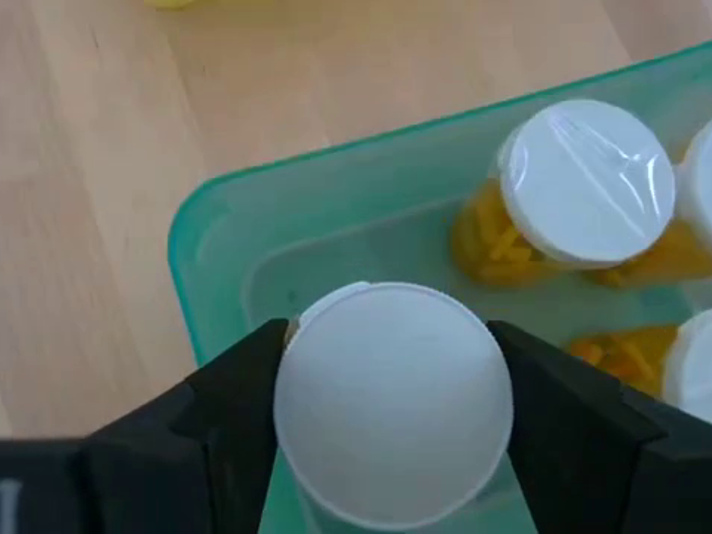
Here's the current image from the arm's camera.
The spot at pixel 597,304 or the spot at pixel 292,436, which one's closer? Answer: spot at pixel 292,436
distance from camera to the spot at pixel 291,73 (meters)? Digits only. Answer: 0.198
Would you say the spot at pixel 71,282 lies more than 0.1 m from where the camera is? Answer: Yep.
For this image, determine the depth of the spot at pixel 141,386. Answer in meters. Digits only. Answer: 0.167
